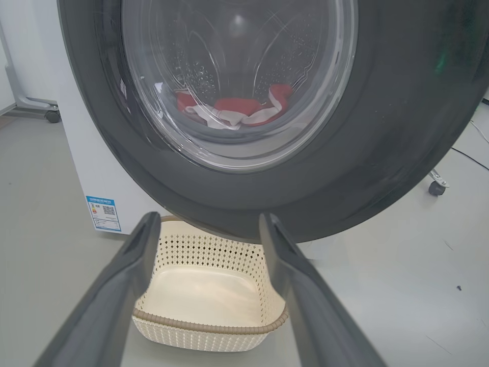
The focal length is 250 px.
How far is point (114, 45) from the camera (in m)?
0.348
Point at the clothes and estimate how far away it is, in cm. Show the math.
Pixel: (240, 106)
Endpoints: (182, 111), (287, 105)
Size in the image = sqrt((287 - 182)^2 + (111 - 105)^2) = 105 px
True size ≈ 18.5 cm
Depth = focal length * true size / size in the image = 250 * 18.5 / 105 = 44.0 cm
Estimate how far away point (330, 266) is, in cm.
63.4
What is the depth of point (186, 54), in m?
0.412
